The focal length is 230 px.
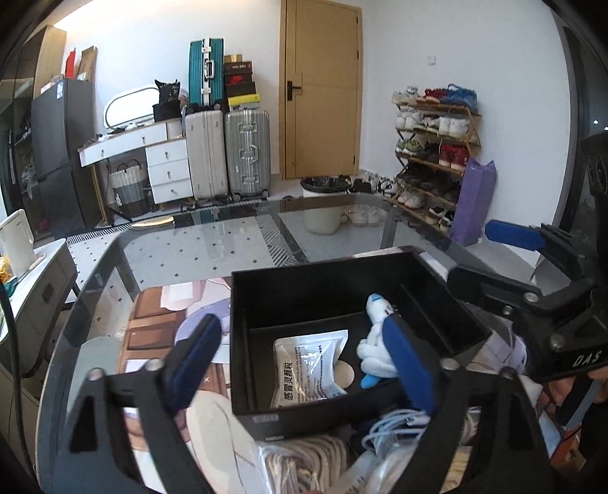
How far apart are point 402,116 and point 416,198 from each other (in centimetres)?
65.1

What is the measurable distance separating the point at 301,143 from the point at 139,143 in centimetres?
157.0

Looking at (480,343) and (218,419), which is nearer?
(480,343)

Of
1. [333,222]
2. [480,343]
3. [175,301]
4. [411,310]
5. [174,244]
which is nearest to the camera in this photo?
[480,343]

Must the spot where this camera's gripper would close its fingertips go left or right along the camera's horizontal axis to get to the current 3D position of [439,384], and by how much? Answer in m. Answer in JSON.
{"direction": "right", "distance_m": 0.045}

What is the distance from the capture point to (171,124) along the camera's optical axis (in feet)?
4.52

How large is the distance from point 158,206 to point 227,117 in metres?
0.93

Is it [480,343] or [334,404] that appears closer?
[334,404]

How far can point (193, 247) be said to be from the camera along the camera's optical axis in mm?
395

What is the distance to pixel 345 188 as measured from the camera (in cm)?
122.0

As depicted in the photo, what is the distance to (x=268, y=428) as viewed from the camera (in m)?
0.10

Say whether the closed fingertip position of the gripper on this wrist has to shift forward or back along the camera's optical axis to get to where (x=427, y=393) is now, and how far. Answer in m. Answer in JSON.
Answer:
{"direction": "back", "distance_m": 0.073}

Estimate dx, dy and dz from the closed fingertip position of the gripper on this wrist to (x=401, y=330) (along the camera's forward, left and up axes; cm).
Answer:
(-4.2, -4.2, 0.2)

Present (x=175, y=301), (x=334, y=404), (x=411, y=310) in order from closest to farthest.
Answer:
1. (x=334, y=404)
2. (x=411, y=310)
3. (x=175, y=301)

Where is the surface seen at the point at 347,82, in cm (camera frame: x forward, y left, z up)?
(199.3, -48.6, 183.1)

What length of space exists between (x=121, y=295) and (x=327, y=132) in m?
2.46

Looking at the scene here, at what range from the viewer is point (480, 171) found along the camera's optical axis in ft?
3.26

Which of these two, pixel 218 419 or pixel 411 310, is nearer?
pixel 218 419

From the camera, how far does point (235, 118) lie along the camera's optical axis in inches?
58.92

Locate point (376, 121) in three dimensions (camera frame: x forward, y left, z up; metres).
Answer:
(2.078, -0.765, 1.367)

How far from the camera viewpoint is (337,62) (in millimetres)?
1829

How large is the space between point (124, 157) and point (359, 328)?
227.6 cm

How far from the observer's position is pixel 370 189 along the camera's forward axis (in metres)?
1.90

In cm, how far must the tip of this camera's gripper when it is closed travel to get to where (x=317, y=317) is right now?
10.5

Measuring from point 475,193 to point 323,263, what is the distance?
137.6 centimetres

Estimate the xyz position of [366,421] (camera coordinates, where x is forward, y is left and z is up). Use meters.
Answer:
(0.135, -0.048, -0.126)

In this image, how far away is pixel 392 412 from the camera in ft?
0.41
